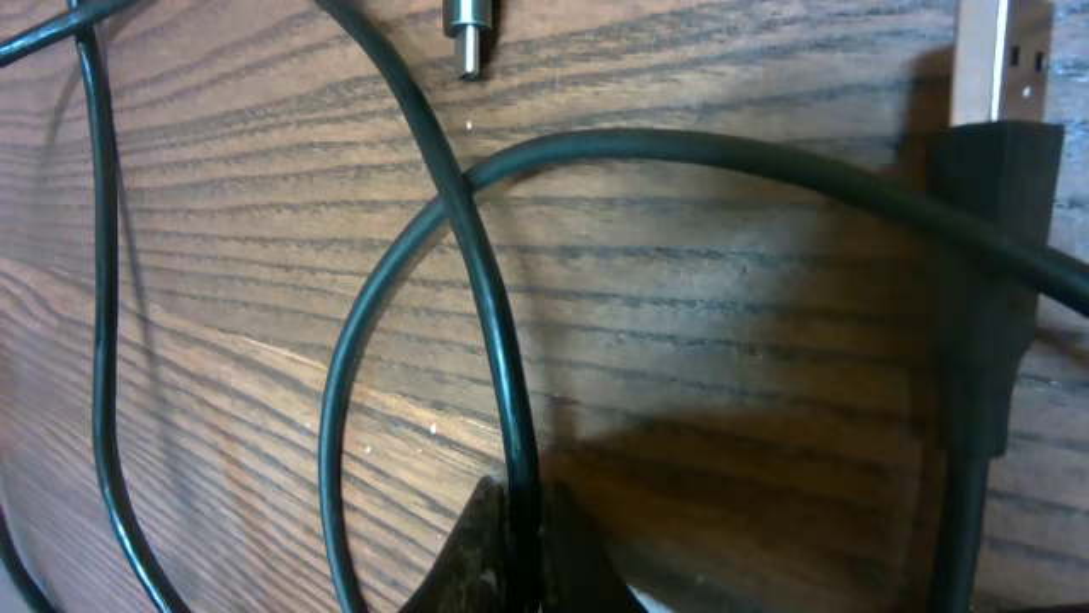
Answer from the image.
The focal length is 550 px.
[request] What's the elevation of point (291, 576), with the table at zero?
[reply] 0.0 inches
